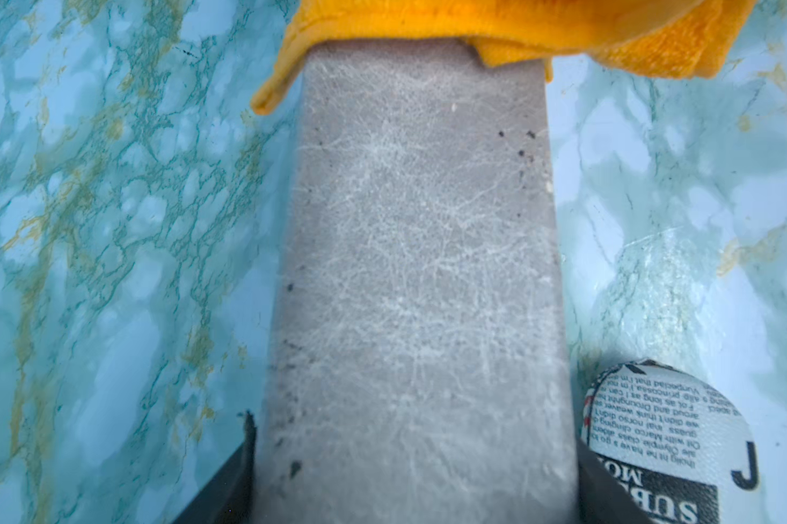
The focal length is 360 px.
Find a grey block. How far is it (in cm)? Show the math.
Pixel: (416, 453)
Endpoints: (276, 305), (561, 304)
Size in pixels = sqrt((561 - 276)**2 + (305 - 304)**2) = 285 px
True size ~ 6.2 cm
Distance = focal length * true size / size in pixels = 360 * 6.2 / 285 = 7.8 cm
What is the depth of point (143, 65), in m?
0.268
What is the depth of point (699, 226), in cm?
19.2
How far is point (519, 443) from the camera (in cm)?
7.3
